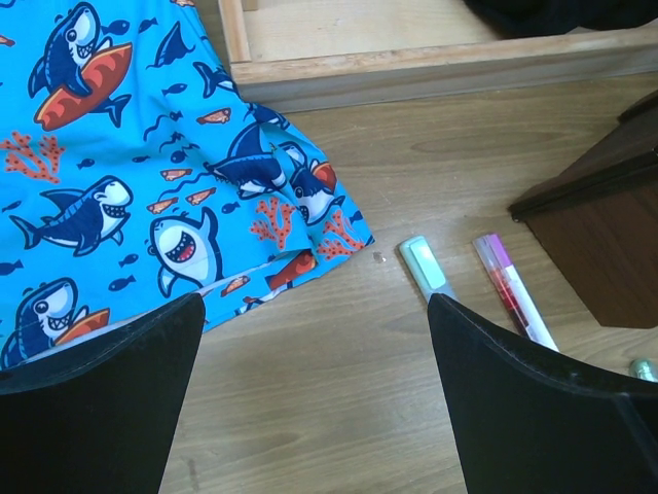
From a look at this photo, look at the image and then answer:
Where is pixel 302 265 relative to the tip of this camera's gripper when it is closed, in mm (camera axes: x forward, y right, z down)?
(160, -16, -9)

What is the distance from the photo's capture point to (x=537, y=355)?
3.43 inches

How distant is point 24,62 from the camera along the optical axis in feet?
0.922

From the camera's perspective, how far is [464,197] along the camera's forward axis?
0.355 metres

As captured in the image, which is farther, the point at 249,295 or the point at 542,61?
the point at 542,61

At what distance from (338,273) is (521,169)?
19.8cm

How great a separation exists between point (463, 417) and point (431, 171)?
0.273 meters

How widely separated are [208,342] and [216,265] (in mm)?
58

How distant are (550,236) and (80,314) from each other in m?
0.373

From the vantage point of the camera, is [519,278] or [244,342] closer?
[244,342]

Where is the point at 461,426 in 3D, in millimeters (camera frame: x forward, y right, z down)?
(115, 37, 50)

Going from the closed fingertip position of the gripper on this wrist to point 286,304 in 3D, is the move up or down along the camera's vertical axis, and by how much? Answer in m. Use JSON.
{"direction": "down", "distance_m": 0.022}

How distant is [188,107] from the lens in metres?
0.275

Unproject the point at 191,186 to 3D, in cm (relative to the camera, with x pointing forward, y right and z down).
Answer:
(31.5, -11.0, -5.1)

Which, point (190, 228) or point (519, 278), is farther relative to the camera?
point (519, 278)

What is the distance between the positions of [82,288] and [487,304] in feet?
1.042

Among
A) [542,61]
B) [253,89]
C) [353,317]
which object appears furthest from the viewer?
[542,61]

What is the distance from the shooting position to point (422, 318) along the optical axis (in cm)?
33.1

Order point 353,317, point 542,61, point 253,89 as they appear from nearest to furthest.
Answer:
point 253,89, point 353,317, point 542,61

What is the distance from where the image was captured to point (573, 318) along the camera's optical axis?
35.3cm

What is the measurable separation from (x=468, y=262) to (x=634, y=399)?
0.307 metres

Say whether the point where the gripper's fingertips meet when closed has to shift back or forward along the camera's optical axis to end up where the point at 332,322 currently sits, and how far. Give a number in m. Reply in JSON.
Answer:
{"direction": "forward", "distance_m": 0.170}

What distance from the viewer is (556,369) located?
7.8 centimetres

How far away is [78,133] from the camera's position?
0.281m

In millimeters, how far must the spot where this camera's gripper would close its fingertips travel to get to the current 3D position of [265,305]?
171

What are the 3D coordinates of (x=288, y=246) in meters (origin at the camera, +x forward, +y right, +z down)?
(0.290, -0.031, -0.004)

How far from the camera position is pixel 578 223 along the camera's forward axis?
30.8cm
